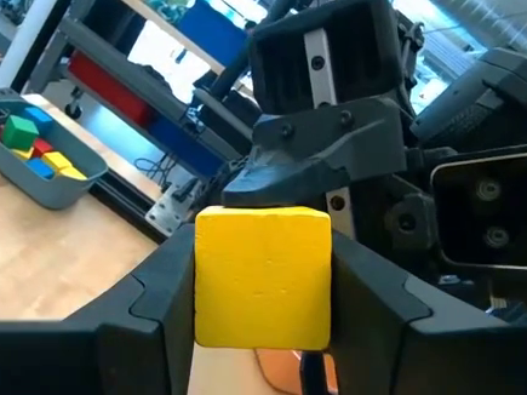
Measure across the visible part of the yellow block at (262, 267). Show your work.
True size ≈ 3.1 cm
Edges: (262, 209), (262, 348)
Size in the image = 348 - 209 = 139 px
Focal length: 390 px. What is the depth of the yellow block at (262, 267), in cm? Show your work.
Depth = focal length × true size / size in the image = 390 × 3.1 / 139 = 8.7 cm
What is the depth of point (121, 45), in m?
2.363
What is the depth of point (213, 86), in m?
1.070
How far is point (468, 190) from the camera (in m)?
0.157
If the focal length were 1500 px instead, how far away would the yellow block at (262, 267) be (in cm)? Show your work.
Depth = focal length × true size / size in the image = 1500 × 3.1 / 139 = 33.5 cm
